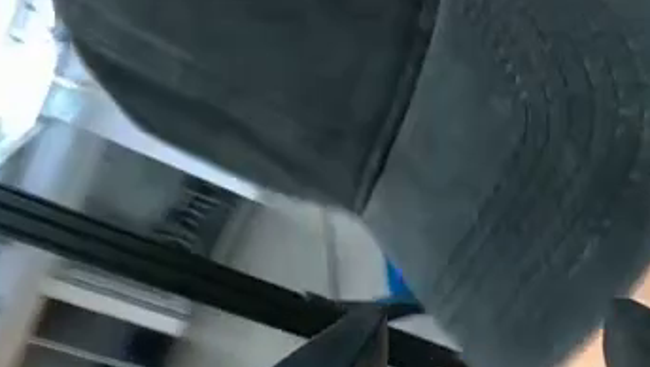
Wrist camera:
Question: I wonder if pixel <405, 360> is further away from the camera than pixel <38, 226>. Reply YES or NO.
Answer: YES

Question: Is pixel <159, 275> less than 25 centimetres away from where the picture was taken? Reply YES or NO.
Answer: NO

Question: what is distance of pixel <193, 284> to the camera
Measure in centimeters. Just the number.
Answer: 62.2

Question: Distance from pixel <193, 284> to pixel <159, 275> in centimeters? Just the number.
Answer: 3.2

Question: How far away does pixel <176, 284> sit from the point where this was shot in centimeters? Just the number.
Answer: 61.9

